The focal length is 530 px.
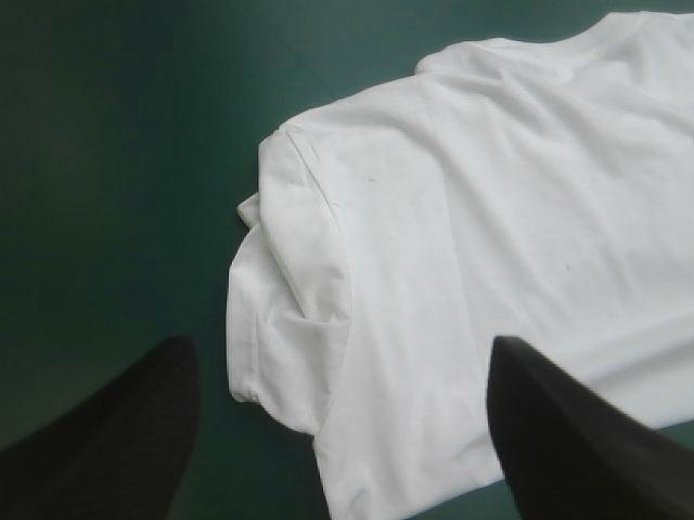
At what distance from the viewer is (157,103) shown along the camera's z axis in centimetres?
41.7

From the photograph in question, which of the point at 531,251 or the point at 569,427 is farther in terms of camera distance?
the point at 531,251

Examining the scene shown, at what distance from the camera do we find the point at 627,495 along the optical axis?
66mm

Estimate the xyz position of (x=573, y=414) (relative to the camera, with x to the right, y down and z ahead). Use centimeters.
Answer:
(3.6, 2.8, 8.4)

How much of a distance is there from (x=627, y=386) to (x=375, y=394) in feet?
0.564

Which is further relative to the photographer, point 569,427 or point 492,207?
point 492,207

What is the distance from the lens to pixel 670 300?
1.261 feet

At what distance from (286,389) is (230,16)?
0.979ft

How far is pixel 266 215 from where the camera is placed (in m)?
0.377

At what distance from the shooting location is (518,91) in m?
0.416

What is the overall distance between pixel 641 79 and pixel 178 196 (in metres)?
0.370

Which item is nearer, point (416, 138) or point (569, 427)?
point (569, 427)

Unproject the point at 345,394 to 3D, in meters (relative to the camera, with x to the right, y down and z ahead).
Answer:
(0.002, 0.107, 0.356)

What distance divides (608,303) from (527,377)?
0.324 m

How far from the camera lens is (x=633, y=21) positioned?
444 mm

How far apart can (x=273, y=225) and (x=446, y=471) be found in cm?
19.8

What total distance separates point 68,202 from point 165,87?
11.3 cm

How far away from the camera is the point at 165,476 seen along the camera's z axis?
3.97 inches

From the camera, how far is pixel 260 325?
0.360 metres

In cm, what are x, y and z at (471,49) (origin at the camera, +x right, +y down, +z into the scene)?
(10.2, -14.8, 43.1)

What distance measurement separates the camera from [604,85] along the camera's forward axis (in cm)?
42.4
